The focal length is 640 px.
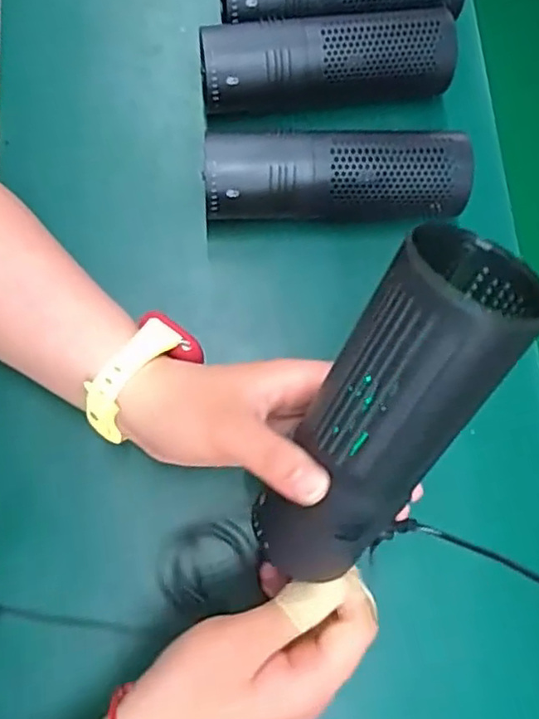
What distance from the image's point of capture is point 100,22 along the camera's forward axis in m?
0.435

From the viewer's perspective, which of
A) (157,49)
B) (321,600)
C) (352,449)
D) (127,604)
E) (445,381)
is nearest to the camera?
(445,381)

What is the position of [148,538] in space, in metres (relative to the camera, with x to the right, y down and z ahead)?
(-0.072, 0.105, 0.385)

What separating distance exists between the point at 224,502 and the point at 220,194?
0.182 metres

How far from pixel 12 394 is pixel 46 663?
15.3 cm

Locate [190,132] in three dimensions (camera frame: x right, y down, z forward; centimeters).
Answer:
(-5.3, -15.4, 41.9)

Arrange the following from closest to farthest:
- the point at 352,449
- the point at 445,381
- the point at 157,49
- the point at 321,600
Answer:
the point at 445,381
the point at 352,449
the point at 321,600
the point at 157,49

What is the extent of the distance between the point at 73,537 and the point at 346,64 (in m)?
0.337

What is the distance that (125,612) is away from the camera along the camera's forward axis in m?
0.381

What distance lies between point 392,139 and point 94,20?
0.236m

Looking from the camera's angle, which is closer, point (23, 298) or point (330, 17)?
point (23, 298)

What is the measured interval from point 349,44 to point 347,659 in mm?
345

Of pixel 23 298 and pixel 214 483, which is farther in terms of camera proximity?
pixel 214 483

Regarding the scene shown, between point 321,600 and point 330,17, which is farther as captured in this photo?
point 330,17

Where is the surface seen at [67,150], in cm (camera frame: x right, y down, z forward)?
(-13.5, -14.0, 41.3)

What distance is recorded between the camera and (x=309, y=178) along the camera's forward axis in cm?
37.8

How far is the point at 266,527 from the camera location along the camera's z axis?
0.299 m

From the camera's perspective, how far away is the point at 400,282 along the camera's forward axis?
21.1 cm

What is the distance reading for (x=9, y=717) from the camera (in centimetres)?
36.4

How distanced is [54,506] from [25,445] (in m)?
0.040

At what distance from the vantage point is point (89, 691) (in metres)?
0.369

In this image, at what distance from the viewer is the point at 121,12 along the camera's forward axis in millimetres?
436

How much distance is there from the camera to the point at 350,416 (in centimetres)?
24.2
